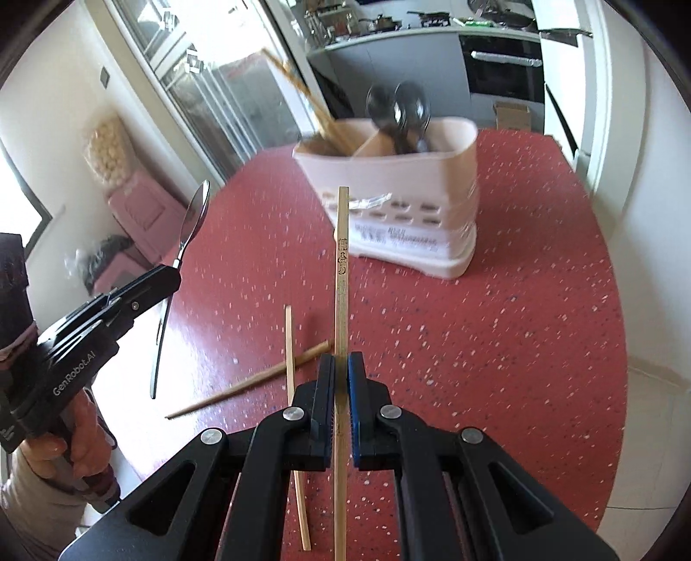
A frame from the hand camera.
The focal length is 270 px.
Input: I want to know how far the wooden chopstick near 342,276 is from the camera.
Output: 4.7in.
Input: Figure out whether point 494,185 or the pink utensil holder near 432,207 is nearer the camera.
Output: The pink utensil holder near 432,207.
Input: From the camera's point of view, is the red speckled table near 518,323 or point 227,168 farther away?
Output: Point 227,168.
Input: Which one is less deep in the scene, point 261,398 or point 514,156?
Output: Point 261,398.
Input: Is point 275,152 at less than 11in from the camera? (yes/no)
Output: No.
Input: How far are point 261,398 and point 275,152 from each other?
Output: 24.0in.
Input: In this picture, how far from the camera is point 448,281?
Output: 9.5in.
